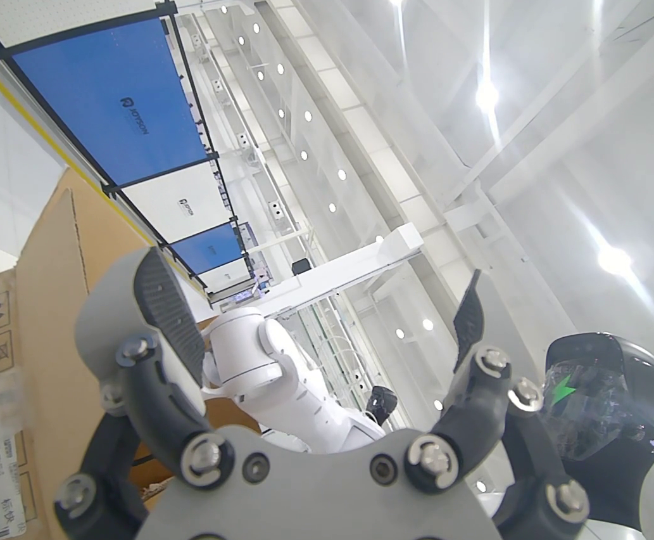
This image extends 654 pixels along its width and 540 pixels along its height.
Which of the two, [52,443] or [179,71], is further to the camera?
[179,71]

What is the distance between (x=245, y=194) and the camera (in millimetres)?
7912

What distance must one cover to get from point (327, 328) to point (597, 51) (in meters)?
7.334

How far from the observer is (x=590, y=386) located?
44.6 centimetres

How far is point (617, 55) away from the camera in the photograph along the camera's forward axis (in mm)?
3109

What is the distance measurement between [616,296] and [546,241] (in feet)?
3.880

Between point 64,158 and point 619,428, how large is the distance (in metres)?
3.310

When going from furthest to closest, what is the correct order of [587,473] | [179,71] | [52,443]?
1. [179,71]
2. [587,473]
3. [52,443]

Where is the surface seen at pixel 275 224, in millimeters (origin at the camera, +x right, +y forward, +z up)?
(-1391, 8219, 1255)

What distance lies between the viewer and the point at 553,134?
4042 millimetres

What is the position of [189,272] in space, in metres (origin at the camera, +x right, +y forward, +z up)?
(-2.236, 4.849, -0.041)

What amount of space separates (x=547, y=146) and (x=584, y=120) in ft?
1.826

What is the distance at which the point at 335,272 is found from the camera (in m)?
6.356

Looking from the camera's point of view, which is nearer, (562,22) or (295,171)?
(562,22)

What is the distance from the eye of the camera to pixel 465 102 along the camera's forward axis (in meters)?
4.812

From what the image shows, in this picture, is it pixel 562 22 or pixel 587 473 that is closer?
pixel 587 473

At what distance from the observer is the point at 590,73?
3403 millimetres

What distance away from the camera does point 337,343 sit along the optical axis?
831.7cm

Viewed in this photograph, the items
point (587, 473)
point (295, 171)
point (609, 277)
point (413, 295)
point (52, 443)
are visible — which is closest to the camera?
point (52, 443)

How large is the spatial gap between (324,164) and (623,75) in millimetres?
6016

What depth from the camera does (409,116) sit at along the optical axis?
569.8 cm

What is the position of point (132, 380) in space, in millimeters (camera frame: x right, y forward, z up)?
(-48, 73, -28)

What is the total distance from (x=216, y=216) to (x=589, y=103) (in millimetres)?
4980
